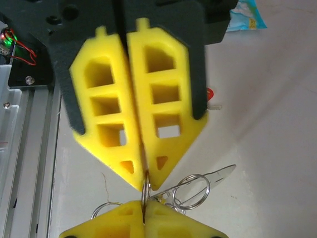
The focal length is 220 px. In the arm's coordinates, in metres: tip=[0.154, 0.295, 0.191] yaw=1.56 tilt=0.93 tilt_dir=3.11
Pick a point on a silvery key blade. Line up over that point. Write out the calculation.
Silvery key blade: pixel (219, 174)
Spot straight below the gripper: (137, 230)
Gap right in the image ≈ 0.107 m
Gap up in the image ≈ 0.069 m
Image right, in the arm's axes = (cos(yaw), sin(yaw)) = (cos(1.56), sin(1.56)) = (0.011, 1.000)
Image up, in the arm's axes = (-sin(yaw), cos(yaw)) = (-1.000, 0.011)
Move = gap right · image right + gap up · image up = 0.107 · (0.011, 1.000) + 0.069 · (-1.000, 0.011) = (-0.068, 0.108) m
Target = tip + move = (0.154, 0.295) + (-0.068, 0.108) = (0.086, 0.403) m
Distance to move = √((-0.068)² + 0.108²) = 0.128 m
Lined up before the move (within 0.02 m)? 0.128 ≥ 0.02, so no
